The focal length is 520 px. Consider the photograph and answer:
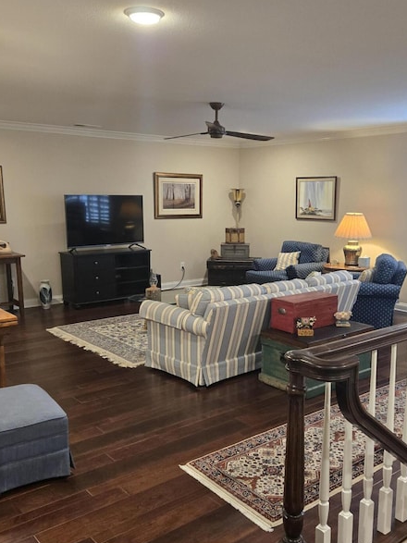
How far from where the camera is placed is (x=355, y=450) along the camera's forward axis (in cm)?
323

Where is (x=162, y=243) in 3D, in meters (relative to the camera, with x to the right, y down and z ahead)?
(-0.69, -0.46, 8.92)

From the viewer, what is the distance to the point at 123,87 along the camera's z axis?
476 cm

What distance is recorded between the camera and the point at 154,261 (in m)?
8.86

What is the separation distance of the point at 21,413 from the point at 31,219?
17.0 feet

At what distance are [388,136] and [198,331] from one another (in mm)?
4604

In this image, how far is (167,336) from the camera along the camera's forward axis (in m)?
4.68

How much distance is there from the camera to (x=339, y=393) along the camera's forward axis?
5.77 ft

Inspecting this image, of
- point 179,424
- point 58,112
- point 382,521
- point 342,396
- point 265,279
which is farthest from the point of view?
point 265,279

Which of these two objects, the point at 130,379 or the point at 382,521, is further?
the point at 130,379

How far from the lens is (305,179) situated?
8437 millimetres

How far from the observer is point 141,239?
27.6ft

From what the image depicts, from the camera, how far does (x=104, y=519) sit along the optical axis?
102 inches

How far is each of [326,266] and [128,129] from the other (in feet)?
11.7

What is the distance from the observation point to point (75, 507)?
8.84 ft

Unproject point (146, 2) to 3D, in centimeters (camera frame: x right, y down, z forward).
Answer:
(-28, -135, 268)

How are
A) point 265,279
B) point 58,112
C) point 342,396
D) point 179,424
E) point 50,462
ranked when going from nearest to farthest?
point 342,396, point 50,462, point 179,424, point 58,112, point 265,279

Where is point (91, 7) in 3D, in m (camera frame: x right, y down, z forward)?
(-0.57, -1.35, 2.78)

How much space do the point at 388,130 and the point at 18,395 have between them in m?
6.09

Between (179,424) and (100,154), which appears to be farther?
(100,154)

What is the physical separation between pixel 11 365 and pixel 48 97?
2.67 metres

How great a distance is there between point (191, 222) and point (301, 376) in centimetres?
758

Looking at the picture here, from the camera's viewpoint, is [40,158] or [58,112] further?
[40,158]
